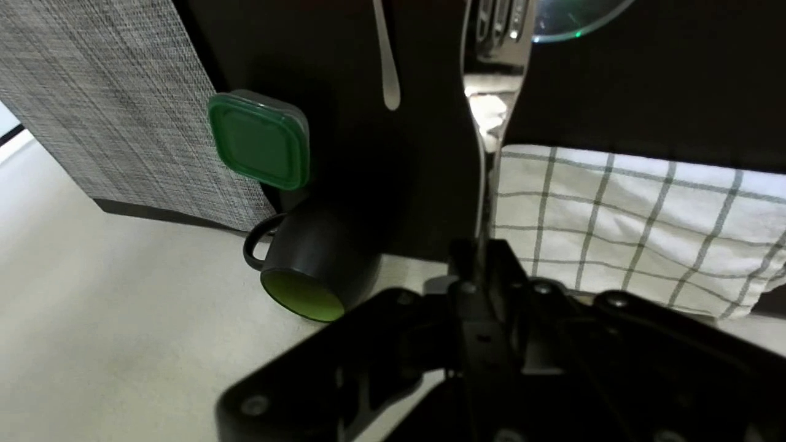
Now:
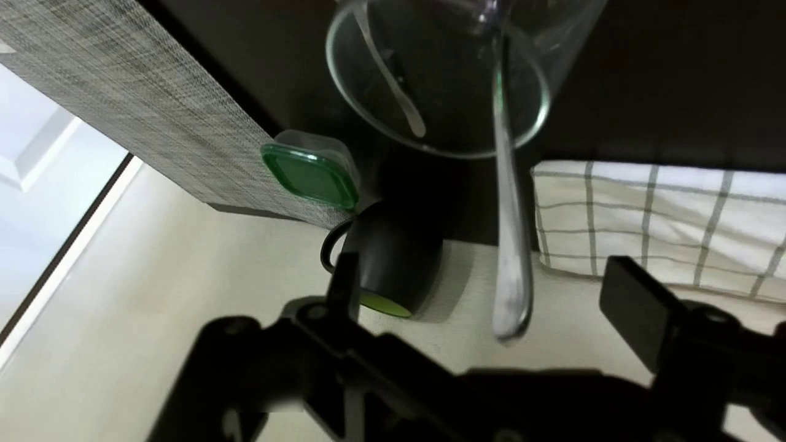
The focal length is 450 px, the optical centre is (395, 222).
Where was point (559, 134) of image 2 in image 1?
[533, 111]
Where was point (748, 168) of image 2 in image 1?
[686, 160]
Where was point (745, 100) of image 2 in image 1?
[701, 80]
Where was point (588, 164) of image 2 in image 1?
[553, 149]
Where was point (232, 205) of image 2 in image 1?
[128, 203]
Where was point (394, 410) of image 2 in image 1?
on the gripper
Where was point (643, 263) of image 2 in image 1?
[580, 268]
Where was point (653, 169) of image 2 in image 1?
[610, 155]
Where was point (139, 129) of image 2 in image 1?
[44, 77]
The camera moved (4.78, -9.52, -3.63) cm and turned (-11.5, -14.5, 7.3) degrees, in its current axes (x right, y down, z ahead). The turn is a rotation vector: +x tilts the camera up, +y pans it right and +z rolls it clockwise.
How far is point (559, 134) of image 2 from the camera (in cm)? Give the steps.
Same point in image 1: (533, 111)
Lens distortion: small
With the camera's turn undone = (533, 111) rotated by (11.5, 14.5, -7.3) degrees = (664, -42)
Parallax in y = -42 − 134 = -176 px
Pixels from centre = -42 − 222 = -264 px
Depth = (focal length × move down − pixels from centre × move ahead) / parallax = (450 × (-9.52) − (-264) × (-3.63)) / (-176) = (-4284 − 958.32) / (-176) = -5242.32 / (-176) = 29.8 cm
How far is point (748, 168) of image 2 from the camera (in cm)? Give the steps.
Same point in image 1: (686, 160)
Lens distortion: small
With the camera's turn undone = (686, 160) rotated by (11.5, 14.5, -7.3) degrees = (893, -23)
Parallax in y = -23 − 168 = -191 px
Pixels from centre = -23 − 222 = -245 px
Depth = (focal length × move down − pixels from centre × move ahead) / parallax = (450 × (-9.52) − (-245) × (-3.63)) / (-191) = (-4284 − 889.35) / (-191) = -5173.35 / (-191) = 27.1 cm
